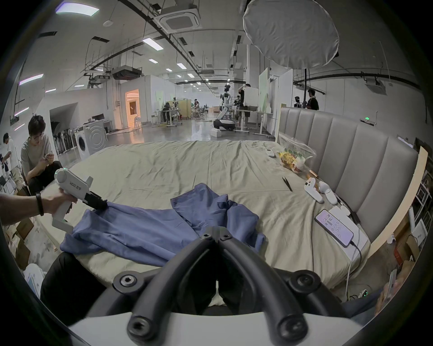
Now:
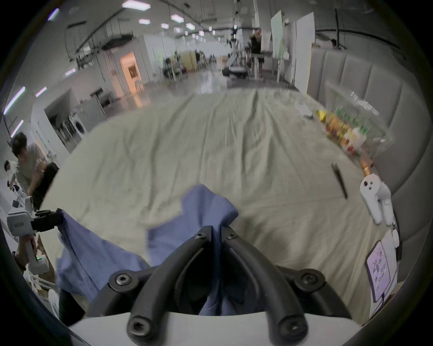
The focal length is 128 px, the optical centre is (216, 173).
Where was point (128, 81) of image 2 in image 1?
[128, 116]
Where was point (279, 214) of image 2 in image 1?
[250, 195]
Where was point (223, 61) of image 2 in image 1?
[214, 112]
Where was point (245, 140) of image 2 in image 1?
[232, 168]
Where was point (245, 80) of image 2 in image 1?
[233, 132]
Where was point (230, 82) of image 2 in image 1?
[219, 133]
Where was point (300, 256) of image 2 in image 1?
[263, 210]
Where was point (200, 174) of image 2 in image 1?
[208, 180]
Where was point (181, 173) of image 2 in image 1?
[197, 179]
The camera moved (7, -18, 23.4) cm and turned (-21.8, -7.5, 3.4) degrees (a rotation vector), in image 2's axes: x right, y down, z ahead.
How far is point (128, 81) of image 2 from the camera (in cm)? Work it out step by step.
Match in image 1: (128, 116)
Lens distortion: too large to triangulate
Estimated depth ≈ 460.8 cm
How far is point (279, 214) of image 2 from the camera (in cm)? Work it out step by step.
Match in image 1: (250, 195)
Lens distortion: too large to triangulate
Estimated depth ≈ 21.3 cm
